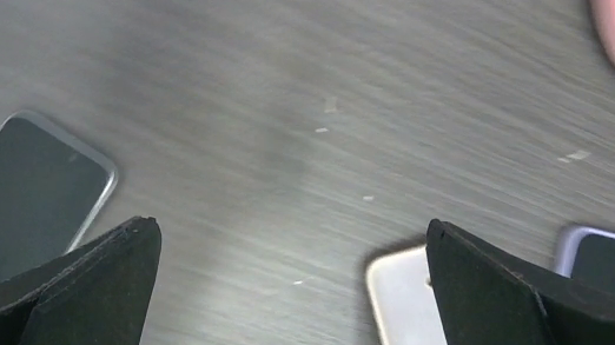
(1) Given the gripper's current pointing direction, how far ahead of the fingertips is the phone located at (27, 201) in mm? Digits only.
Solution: 79
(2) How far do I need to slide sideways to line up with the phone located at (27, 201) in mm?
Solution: 156 left
